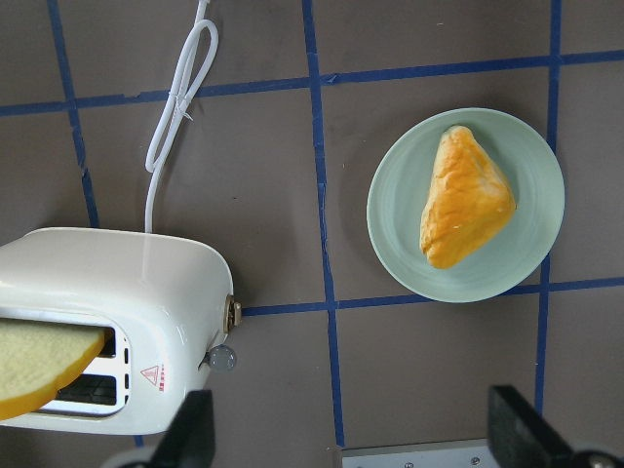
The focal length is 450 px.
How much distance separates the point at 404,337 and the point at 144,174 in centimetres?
33.7

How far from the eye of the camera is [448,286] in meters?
0.495

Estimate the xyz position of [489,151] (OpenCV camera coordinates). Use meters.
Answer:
(0.179, -0.084, 0.463)

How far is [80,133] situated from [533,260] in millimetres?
491

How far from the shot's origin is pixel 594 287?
0.506 m

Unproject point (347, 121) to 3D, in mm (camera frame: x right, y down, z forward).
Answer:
(34, -115, 461)

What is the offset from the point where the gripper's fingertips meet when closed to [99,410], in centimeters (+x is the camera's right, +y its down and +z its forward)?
(-18.2, 8.4, 20.1)

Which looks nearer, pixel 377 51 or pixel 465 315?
pixel 377 51

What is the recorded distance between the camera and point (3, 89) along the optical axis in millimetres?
453

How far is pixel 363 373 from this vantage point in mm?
532

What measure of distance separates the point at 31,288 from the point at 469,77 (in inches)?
16.97

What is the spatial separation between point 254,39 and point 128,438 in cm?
48.3

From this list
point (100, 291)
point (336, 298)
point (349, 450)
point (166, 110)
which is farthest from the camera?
point (349, 450)

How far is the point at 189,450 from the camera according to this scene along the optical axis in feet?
0.389

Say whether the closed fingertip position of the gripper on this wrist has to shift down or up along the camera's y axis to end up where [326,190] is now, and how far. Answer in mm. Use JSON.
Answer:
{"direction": "up", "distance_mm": 103}

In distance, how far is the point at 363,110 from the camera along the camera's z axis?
45.9cm

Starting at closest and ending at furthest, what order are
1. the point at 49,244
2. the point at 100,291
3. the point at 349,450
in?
the point at 100,291 < the point at 49,244 < the point at 349,450

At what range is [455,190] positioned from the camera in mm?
433

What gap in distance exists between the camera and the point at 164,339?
34.1cm

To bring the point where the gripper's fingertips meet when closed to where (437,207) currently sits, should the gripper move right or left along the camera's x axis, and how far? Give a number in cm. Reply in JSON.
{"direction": "right", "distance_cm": 10.8}

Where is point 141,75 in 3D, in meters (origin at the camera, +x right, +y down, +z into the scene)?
(-0.171, -0.158, 0.450)

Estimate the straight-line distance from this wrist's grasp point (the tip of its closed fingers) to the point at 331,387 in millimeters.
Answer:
396

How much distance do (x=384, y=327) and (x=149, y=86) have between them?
0.358 metres

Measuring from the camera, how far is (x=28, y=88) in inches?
17.83

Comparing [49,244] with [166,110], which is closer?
[49,244]

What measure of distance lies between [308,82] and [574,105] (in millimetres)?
270
